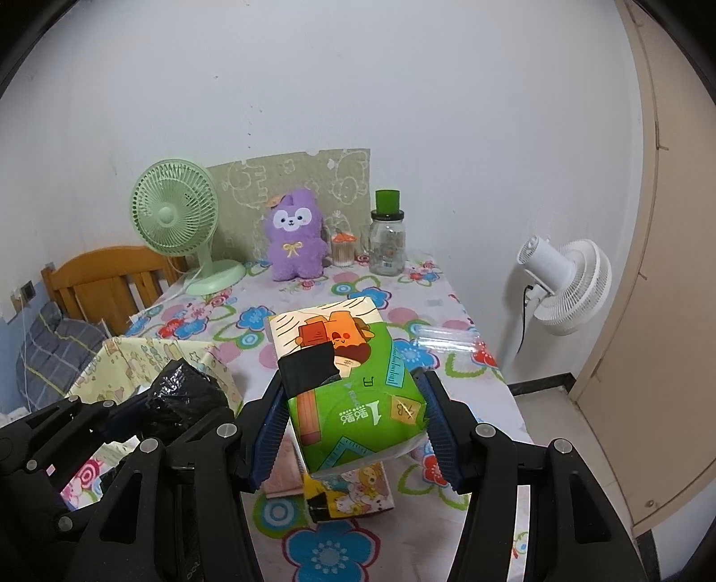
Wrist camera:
- estimated depth of point 349,314: 12.3cm
- estimated depth of point 408,321: 46.2cm
- estimated depth of point 513,492: 4.7cm
- estimated depth of point 283,301: 53.4cm
- estimated depth of point 298,255: 58.8cm
- estimated depth of point 212,281: 58.9cm
- point 467,147 camera depth: 58.2cm
- measured distance point 408,321 to point 283,301: 24.5cm
